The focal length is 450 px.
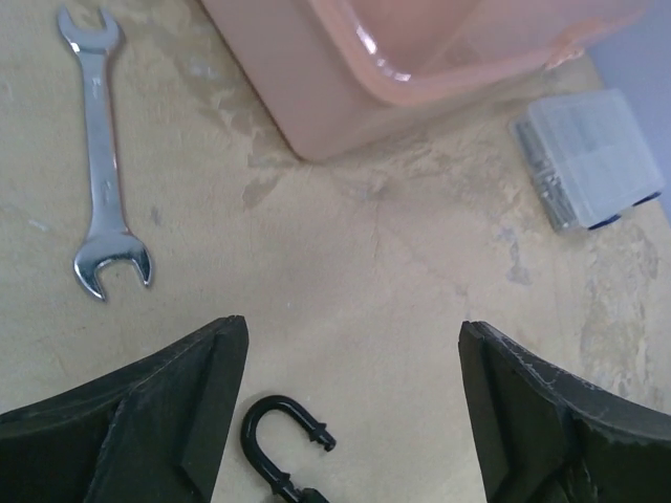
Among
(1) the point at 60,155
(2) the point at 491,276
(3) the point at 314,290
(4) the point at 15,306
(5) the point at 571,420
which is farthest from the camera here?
(2) the point at 491,276

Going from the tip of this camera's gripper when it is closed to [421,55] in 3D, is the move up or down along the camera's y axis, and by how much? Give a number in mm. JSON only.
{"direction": "up", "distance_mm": 118}

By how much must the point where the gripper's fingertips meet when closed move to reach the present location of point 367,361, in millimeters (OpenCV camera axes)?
(16, 47, 148)

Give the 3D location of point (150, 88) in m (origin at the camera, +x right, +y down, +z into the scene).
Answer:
(-0.111, -0.099, 0.284)

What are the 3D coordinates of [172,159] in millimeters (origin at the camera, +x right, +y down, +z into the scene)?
(-96, -54, 276)

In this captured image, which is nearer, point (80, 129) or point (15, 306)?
point (15, 306)

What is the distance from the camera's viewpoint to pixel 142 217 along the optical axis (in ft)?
0.846

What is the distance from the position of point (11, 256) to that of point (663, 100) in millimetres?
748

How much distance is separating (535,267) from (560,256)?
0.047 m

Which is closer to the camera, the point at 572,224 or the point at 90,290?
the point at 90,290

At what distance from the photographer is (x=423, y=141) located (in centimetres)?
38.6

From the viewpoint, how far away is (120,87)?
0.902ft

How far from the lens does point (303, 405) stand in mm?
267

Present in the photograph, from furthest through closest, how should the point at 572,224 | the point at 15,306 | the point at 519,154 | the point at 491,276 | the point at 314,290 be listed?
the point at 519,154 → the point at 572,224 → the point at 491,276 → the point at 314,290 → the point at 15,306

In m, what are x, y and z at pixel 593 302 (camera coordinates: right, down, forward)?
(0.267, 0.052, 0.440)

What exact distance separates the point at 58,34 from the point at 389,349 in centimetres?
27.3

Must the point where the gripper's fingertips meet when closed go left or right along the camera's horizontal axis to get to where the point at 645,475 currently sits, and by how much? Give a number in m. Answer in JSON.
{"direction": "right", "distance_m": 0.029}

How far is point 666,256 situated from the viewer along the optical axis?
21.58 inches

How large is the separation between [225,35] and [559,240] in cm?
35.6

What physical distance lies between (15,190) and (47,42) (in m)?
0.090

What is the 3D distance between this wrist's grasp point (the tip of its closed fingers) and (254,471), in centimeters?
14.1

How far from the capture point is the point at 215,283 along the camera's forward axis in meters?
0.266

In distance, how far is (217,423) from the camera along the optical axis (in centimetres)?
12.5

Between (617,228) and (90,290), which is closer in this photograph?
(90,290)

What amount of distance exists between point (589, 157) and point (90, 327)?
457mm

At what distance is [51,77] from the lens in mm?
258

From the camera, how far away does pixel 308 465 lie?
0.847 feet
